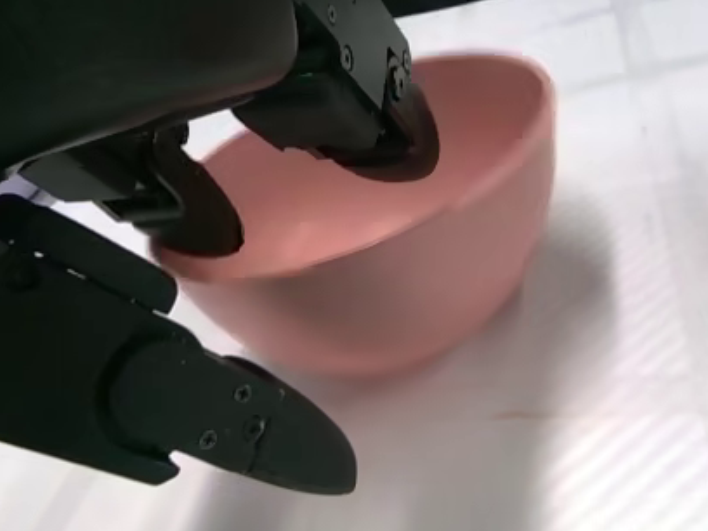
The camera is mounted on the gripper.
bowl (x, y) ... (424, 268)
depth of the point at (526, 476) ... 0.154 metres
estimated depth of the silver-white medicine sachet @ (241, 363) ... Not in the image
